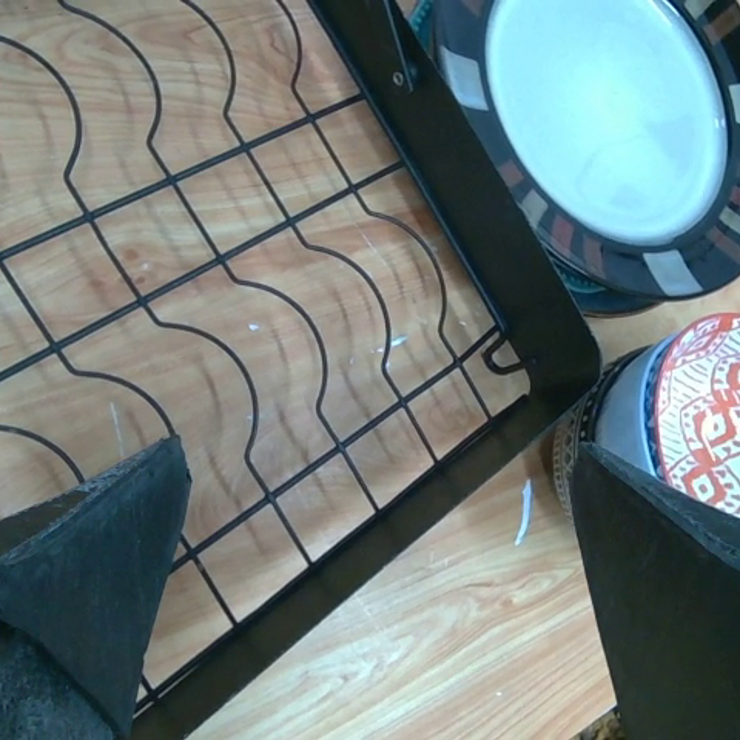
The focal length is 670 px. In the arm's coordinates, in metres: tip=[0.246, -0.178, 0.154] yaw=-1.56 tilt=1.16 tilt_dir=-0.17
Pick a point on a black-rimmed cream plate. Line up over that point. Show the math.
Black-rimmed cream plate: at (615, 93)
Going straight down, the gripper lands at: (245, 491)
Error right in the picture ≈ 0.173 m
Error up in the picture ≈ 0.211 m
Picture right, in the arm's axes = (cos(yaw), sin(yaw)) = (cos(-1.56), sin(-1.56)) = (0.011, -1.000)
Picture up, in the arm's axes = (-sin(yaw), cos(yaw)) = (1.000, 0.011)
Move = error right × picture right + error up × picture up = 0.173 × (0.011, -1.000) + 0.211 × (1.000, 0.011) = (0.213, -0.171) m
Target = tip + move = (0.246, -0.178) + (0.213, -0.171) = (0.459, -0.349) m
Length of the move = √(0.213² + (-0.171)²) = 0.273 m
Lined up already (within 0.02 m)? 0.273 ≥ 0.02, so no
